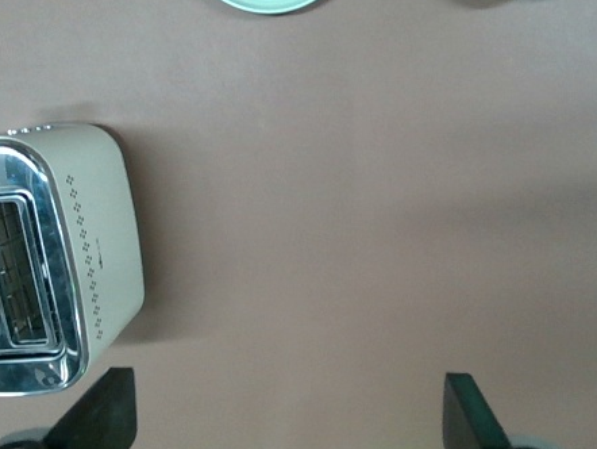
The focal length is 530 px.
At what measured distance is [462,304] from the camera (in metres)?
0.65

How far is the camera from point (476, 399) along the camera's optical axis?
13.2cm

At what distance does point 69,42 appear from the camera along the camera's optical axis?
23.90 inches

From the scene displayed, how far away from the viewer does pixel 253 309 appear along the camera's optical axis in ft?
2.22

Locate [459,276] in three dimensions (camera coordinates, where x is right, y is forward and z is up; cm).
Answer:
(20.1, 64.4, -6.4)

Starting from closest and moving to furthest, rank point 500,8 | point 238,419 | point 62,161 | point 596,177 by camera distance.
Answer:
point 62,161, point 500,8, point 596,177, point 238,419

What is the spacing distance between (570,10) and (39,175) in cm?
57.0

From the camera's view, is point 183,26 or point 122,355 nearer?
point 183,26

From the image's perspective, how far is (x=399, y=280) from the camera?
65.2cm

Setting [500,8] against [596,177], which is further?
[596,177]

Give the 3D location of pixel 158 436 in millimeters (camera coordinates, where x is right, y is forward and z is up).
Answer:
(-191, 736, -290)

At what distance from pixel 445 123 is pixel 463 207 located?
0.10m

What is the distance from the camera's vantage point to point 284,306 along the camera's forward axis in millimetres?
672

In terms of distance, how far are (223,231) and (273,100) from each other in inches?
6.76

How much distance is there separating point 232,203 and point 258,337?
0.18m

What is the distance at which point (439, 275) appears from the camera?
645 millimetres

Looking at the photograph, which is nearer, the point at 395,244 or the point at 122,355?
the point at 395,244

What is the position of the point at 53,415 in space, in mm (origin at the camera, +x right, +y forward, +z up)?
(-334, 737, -260)

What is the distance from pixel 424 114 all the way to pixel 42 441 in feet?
1.80

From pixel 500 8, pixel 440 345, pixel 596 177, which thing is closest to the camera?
pixel 500 8

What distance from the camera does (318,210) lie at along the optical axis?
2.087 ft

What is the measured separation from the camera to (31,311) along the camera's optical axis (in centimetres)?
53.1

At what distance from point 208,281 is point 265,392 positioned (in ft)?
0.56
